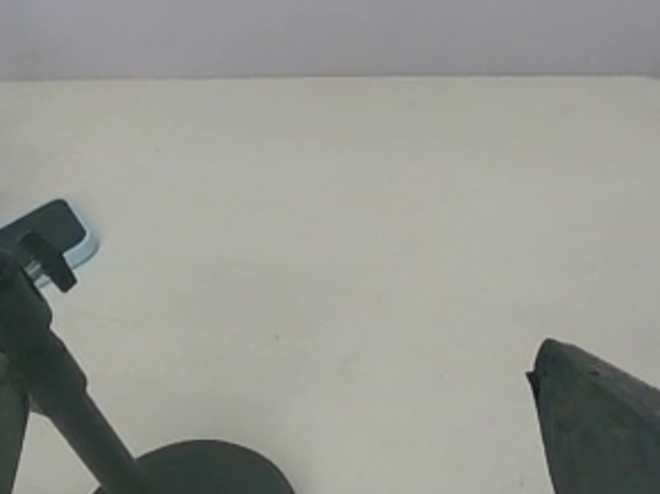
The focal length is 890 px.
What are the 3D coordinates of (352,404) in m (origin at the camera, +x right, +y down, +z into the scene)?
(0.010, 0.075, 0.423)

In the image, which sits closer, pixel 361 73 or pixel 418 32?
pixel 418 32

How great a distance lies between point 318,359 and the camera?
451 mm

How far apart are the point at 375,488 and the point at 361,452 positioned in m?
0.021

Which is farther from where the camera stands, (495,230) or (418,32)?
(418,32)

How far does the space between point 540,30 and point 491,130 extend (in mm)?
74

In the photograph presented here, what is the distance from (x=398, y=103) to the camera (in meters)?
0.611

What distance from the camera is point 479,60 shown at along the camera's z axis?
603mm

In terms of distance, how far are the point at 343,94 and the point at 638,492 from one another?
55.0cm

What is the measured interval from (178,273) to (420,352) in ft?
0.561

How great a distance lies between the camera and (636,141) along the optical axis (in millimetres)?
517

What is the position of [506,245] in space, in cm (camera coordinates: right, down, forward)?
(9.4, 0.0, 47.9)

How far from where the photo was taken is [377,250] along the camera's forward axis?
50.3 centimetres

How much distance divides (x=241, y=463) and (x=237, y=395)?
57mm

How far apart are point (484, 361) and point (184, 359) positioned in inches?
6.33

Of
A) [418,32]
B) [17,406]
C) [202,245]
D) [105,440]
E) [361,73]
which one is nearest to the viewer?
[17,406]

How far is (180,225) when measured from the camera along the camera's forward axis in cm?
57.1

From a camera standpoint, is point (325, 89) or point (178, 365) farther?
point (325, 89)

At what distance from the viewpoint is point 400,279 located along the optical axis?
0.480 m

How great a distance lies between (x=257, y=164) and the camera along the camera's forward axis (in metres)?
0.600

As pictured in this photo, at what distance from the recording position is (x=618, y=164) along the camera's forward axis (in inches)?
19.91

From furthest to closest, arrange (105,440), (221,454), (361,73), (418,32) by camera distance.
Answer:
(361,73)
(418,32)
(221,454)
(105,440)

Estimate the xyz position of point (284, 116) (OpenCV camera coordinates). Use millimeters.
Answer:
(-33, -93, 637)
